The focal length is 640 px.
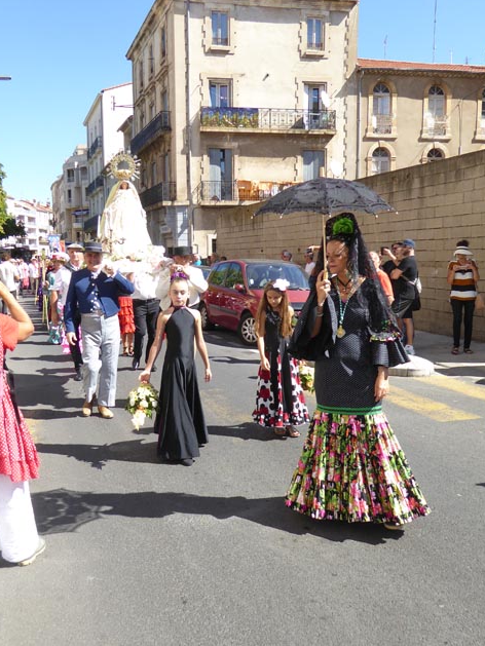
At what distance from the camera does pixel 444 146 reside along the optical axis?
35.9 m

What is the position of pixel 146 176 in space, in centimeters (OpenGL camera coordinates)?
(-629, 961, -4193)

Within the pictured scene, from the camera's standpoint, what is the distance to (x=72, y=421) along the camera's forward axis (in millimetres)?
7025

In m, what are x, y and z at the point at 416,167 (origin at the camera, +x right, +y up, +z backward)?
(3.94, 3.52, -14.68)

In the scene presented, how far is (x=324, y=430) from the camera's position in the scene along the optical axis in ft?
13.4

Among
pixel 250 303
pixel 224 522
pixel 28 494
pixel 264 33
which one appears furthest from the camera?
pixel 264 33

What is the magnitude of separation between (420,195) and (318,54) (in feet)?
78.6

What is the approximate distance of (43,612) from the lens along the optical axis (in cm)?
319

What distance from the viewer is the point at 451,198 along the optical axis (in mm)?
13656

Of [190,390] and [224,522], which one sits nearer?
[224,522]

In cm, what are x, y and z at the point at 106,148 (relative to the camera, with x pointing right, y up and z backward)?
(-1231, 1579, -5787)

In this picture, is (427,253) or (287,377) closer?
(287,377)

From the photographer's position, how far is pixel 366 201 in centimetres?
892

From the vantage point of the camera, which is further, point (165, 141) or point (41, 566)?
point (165, 141)

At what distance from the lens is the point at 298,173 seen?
1414 inches

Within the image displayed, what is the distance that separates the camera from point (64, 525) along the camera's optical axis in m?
4.27

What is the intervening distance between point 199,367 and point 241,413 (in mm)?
2642

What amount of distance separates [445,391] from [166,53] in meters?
31.6

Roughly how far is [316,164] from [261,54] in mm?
6616

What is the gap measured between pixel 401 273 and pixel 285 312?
183 inches

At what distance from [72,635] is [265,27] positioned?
36602 mm

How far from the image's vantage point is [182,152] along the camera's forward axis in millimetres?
34780

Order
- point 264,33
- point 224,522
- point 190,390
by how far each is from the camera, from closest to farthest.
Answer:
point 224,522 < point 190,390 < point 264,33
